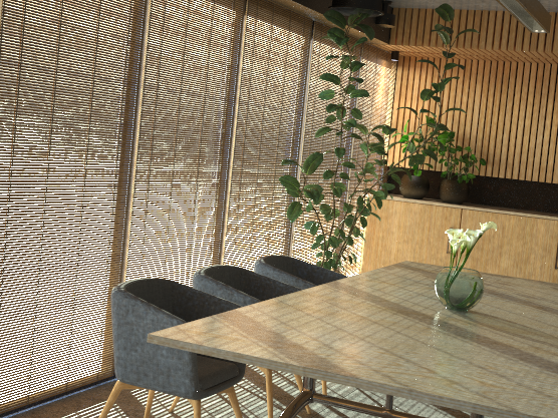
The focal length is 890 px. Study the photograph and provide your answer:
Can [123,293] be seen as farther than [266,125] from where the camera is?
No

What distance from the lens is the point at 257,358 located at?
3.71 m

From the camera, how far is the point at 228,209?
7.70 m

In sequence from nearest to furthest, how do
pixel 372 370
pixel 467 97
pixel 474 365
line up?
pixel 372 370
pixel 474 365
pixel 467 97

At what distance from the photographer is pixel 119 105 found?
607 centimetres

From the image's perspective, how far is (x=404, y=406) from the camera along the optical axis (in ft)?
21.3

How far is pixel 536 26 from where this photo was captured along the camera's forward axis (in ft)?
22.1

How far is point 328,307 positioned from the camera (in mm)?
5001

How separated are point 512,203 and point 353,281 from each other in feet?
18.3

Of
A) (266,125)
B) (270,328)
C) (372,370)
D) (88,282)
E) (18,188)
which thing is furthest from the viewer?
(266,125)

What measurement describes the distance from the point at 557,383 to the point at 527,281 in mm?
3276

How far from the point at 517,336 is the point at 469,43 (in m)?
5.86

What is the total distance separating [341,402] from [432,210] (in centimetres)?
660

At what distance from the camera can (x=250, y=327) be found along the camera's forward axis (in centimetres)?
427

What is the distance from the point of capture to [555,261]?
1011 centimetres

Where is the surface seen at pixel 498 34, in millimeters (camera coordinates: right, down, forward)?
(2422, -1929, 9771)

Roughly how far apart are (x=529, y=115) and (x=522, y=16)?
4616 millimetres

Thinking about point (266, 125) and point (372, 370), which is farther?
point (266, 125)

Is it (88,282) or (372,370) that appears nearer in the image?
(372,370)

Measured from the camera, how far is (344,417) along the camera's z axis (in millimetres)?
6091

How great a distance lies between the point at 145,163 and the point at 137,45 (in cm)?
86

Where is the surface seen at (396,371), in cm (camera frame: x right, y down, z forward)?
(49, 67, 370)

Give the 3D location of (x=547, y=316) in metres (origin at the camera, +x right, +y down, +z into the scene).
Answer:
(1.63, 0.65, 5.41)
